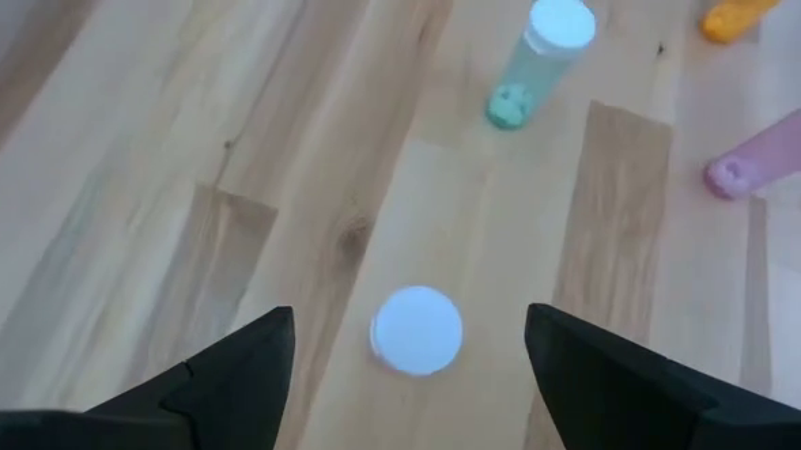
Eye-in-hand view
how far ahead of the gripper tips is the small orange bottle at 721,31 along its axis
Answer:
Approx. 18.0 centimetres
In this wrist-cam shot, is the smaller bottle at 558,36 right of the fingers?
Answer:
Yep
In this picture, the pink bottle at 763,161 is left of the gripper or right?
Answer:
Right
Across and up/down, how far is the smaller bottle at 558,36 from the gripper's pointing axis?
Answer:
6.1 centimetres to the right, 7.5 centimetres up
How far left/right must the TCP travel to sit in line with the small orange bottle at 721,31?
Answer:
19.0 centimetres to the right
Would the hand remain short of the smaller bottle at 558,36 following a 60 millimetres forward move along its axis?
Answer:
Yep
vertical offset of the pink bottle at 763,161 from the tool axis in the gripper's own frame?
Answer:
2.5 centimetres up
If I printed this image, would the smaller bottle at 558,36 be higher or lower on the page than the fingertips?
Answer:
Higher
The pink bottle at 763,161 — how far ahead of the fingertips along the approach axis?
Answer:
Approx. 10.5 centimetres
